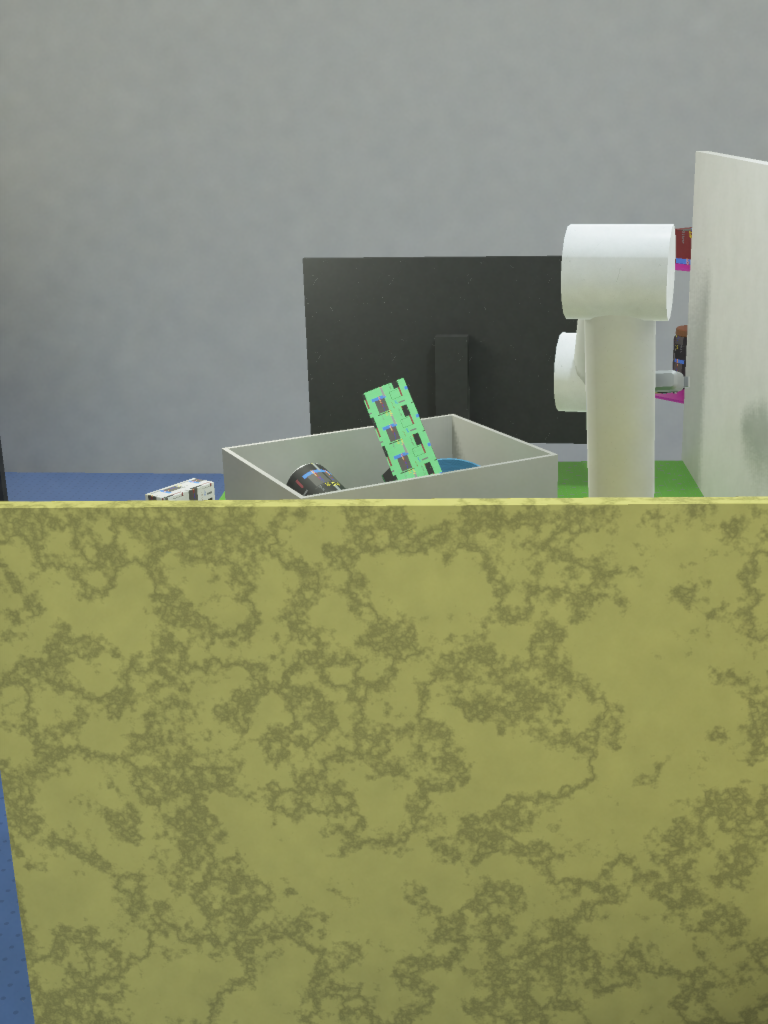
Q1. The monitor located at (439, 340) is it farther from camera than the box located at (401, 431)?
A1. yes

Q2. Give me the depth of point (312, 493). Answer in metres. No need to be exact.
A2. 1.8 metres

Q3. Distance, the monitor located at (439, 340) to point (295, 156) in metres? No need to be exact.
A3. 2.7 metres

